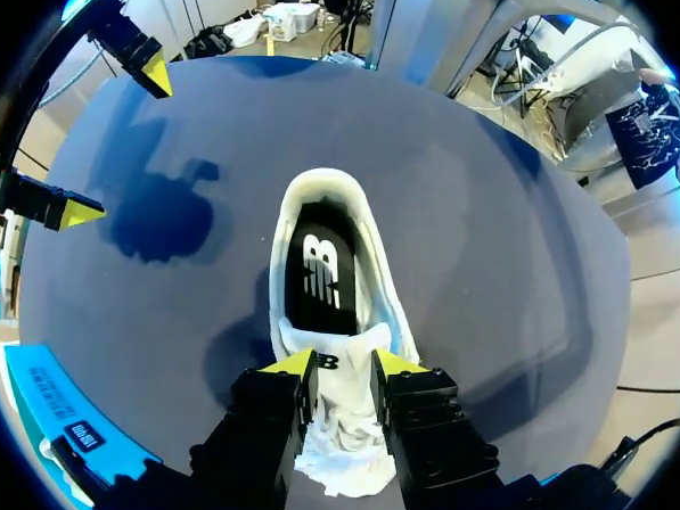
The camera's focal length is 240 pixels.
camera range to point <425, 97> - 29.6 cm
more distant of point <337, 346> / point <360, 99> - point <360, 99>
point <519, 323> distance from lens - 23.7 cm
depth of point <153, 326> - 20.4 cm
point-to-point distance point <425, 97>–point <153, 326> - 48.1 cm
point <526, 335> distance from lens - 23.5 cm
